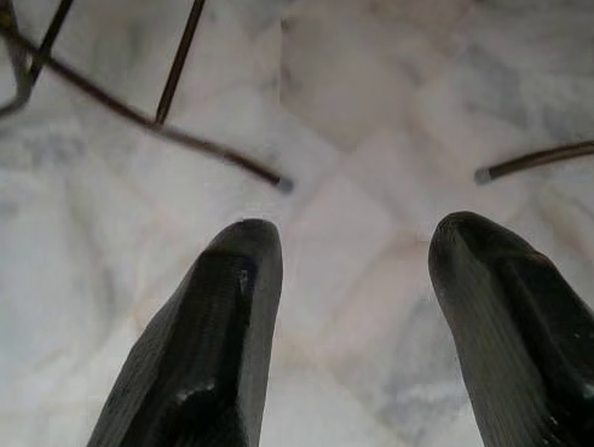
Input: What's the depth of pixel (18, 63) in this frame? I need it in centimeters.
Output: 72.3 centimetres
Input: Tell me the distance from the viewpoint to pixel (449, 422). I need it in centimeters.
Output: 70.3 centimetres
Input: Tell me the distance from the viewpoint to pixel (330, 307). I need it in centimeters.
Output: 78.5 centimetres
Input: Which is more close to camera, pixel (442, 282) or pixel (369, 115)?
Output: pixel (442, 282)
